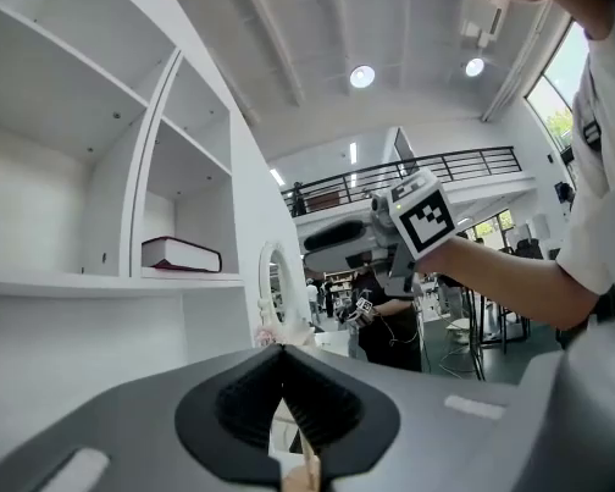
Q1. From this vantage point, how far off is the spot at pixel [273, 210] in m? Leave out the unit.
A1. 1.7

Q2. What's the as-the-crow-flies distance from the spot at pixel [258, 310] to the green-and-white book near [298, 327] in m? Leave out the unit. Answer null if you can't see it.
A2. null

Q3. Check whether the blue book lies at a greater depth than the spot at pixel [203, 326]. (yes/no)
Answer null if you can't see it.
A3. null

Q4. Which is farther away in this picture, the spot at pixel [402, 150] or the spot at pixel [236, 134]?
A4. spot at pixel [402, 150]

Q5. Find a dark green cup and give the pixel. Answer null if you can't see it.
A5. null

